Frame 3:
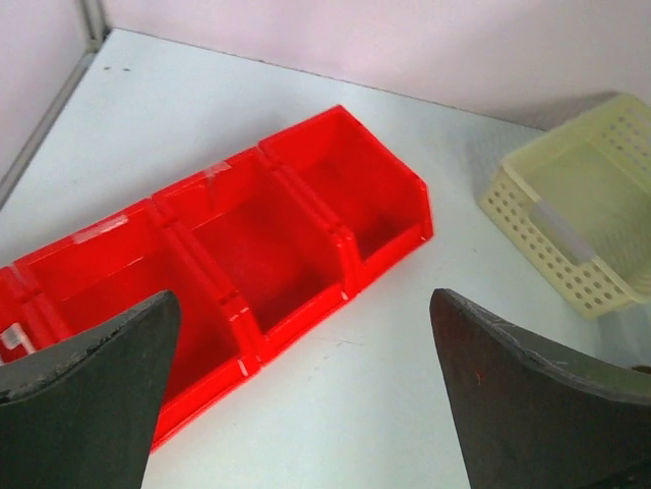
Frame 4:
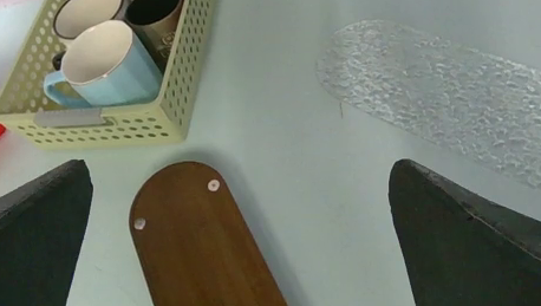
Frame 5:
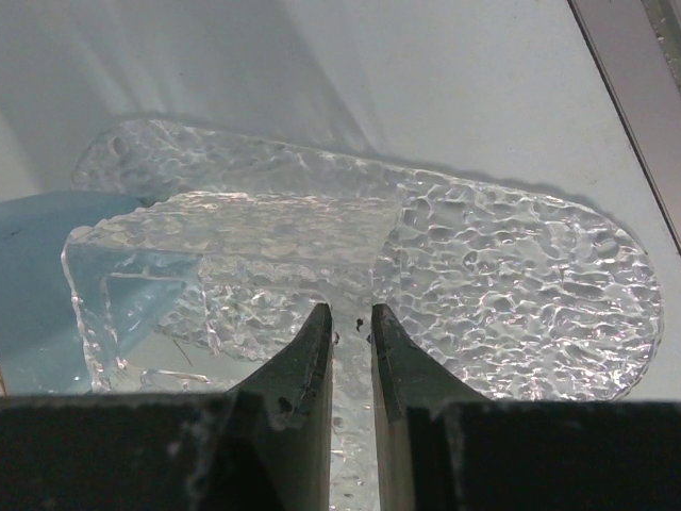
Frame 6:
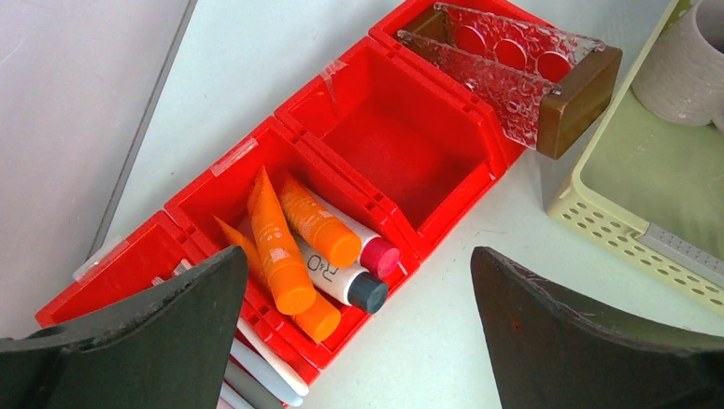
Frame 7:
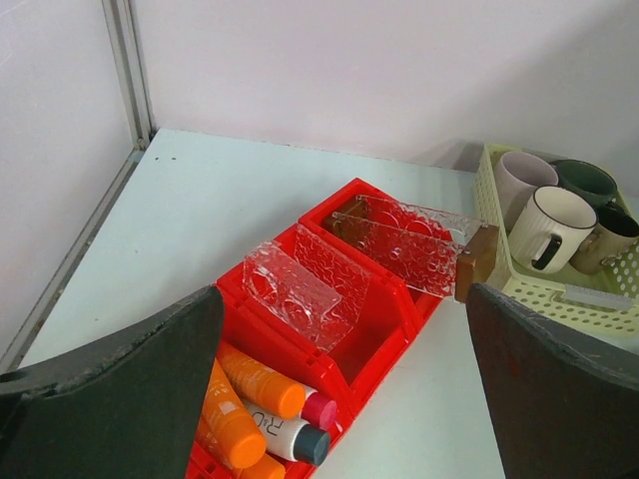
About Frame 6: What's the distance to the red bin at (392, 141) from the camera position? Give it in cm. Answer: Around 42.5 cm
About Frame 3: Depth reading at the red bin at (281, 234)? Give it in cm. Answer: Around 48.1 cm
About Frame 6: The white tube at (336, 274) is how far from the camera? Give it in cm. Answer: Around 30.7 cm
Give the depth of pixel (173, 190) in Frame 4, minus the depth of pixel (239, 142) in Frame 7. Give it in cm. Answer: -24.3 cm
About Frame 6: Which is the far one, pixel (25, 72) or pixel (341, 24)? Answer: Pixel (341, 24)
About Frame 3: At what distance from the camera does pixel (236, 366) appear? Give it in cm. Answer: Around 36.7 cm
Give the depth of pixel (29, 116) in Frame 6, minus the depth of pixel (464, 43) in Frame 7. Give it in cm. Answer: -24.7 cm
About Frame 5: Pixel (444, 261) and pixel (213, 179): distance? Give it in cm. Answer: Around 11.6 cm
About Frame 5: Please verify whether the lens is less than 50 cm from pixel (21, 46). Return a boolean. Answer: True
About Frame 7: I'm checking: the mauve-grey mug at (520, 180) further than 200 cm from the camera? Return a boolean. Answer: False
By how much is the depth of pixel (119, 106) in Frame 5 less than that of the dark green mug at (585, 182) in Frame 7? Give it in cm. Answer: 40.4 cm
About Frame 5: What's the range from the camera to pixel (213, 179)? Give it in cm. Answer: Around 22.3 cm
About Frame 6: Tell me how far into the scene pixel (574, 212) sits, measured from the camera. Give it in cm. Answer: Around 34.5 cm
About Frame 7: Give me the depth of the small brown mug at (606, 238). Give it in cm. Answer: Around 54.1 cm
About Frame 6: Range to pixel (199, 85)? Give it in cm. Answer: Around 47.2 cm
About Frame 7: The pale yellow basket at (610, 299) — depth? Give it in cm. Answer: Around 46.4 cm
